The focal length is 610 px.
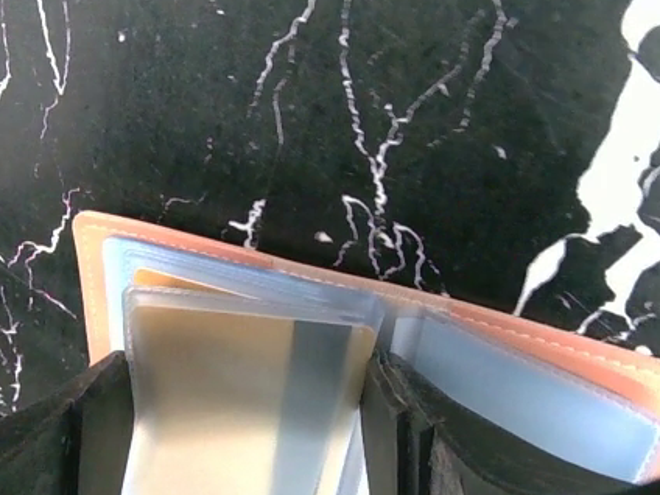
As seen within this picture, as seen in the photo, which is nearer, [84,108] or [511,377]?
[511,377]

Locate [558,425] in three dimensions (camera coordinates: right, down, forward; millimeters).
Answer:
(49, 39, 133)

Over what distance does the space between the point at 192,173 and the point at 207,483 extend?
78 millimetres

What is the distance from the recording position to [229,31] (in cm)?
13.6

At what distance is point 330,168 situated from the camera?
139 millimetres

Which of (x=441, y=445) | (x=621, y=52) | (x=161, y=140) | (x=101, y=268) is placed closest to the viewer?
(x=441, y=445)

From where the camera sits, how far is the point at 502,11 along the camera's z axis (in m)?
0.115

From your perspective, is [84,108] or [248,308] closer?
[248,308]

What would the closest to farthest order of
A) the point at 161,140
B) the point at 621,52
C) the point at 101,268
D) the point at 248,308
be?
the point at 621,52 < the point at 248,308 < the point at 161,140 < the point at 101,268

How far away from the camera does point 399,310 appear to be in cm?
14.0

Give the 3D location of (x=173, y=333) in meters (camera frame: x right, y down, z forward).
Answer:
(-0.034, 0.019, 0.129)

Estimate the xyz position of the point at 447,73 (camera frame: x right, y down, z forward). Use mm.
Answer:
(22, -33, 122)

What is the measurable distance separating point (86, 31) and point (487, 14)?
9.5cm

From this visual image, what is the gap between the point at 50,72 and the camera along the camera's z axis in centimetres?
15.8

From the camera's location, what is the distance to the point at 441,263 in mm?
137

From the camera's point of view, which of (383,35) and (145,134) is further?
(145,134)

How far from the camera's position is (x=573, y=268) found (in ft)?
0.415

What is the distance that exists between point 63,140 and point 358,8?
0.297 ft

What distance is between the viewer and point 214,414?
14.0 cm

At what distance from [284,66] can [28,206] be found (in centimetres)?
9.7

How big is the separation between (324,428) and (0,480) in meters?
0.088

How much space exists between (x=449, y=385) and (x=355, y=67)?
7.2 centimetres

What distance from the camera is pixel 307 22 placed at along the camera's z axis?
12.8 cm
